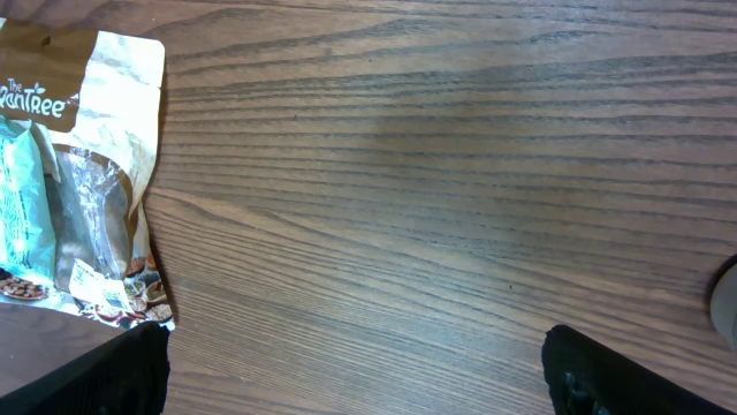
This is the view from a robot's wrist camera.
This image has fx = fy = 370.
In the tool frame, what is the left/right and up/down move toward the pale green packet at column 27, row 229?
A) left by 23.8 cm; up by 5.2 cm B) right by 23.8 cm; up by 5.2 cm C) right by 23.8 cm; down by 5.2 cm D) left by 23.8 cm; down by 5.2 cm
D
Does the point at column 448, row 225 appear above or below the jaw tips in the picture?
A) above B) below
A
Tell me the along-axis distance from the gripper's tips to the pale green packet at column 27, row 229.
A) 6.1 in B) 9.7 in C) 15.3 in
A
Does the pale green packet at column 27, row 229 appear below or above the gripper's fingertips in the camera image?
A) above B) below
A
